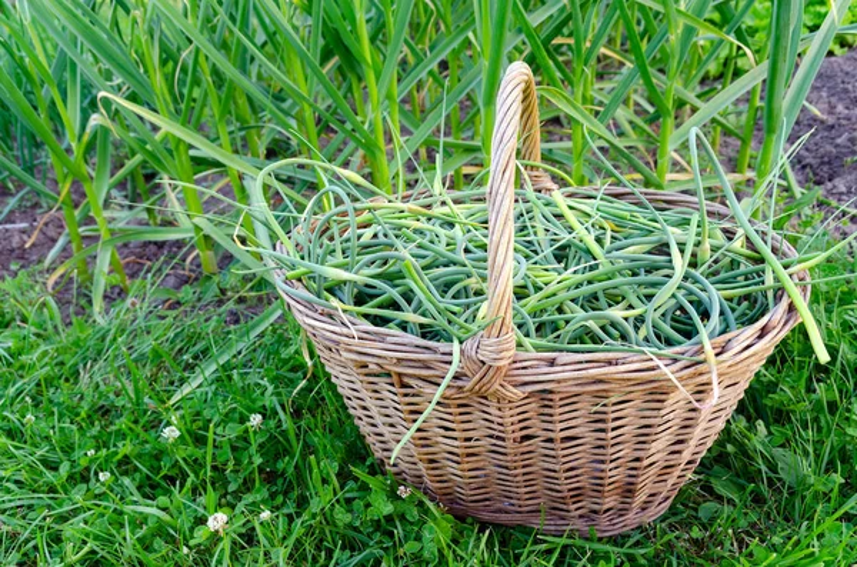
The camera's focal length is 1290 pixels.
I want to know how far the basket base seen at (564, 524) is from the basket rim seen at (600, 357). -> around 26.6 cm
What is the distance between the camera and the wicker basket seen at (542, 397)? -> around 110.4 cm
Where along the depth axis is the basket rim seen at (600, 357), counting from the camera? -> around 107.4 cm
